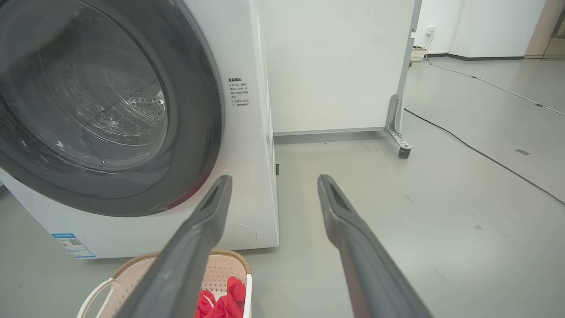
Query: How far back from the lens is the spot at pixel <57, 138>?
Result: Approximately 41.2 cm
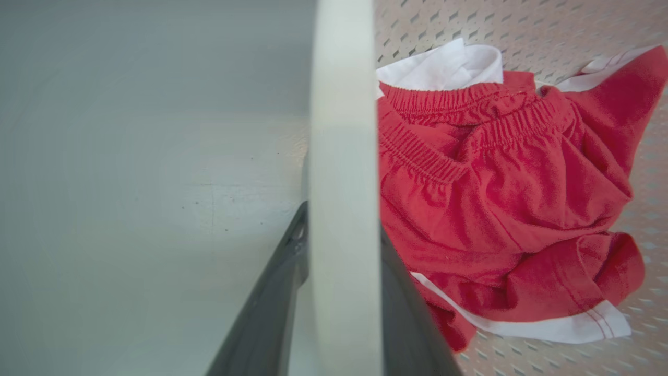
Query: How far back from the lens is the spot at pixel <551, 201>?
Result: Approximately 15.0 cm
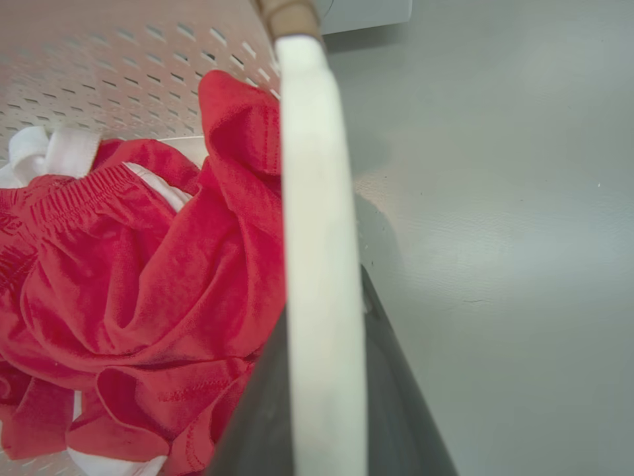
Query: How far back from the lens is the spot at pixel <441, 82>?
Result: Approximately 17.8 cm
